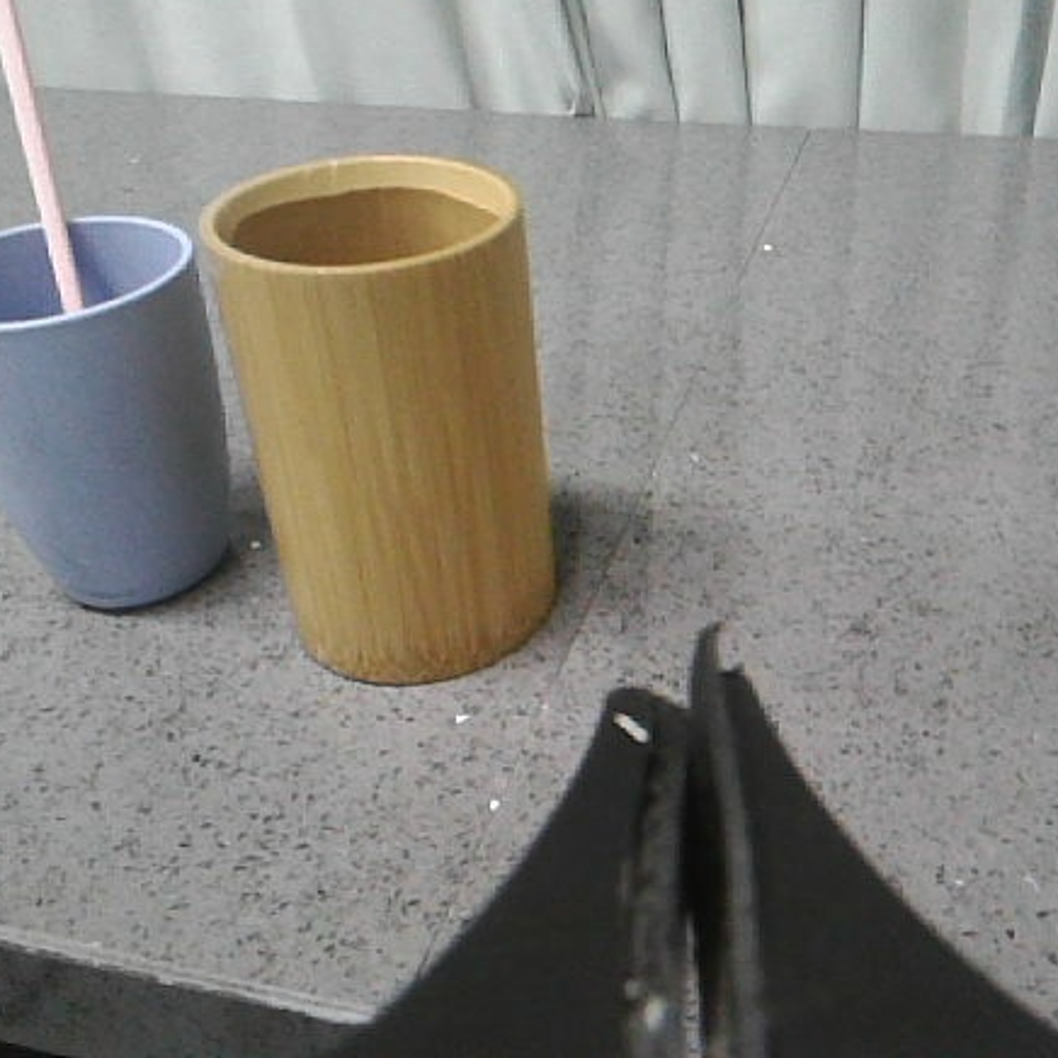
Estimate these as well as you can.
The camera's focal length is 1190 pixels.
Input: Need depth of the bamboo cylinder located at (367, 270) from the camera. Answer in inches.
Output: Roughly 11.0 inches from the viewpoint.
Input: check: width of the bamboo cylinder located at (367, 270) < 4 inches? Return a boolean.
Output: true
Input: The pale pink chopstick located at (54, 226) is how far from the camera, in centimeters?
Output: 36.8 centimeters.
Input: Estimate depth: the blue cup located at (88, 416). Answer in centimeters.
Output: About 33.2 centimeters from the camera.
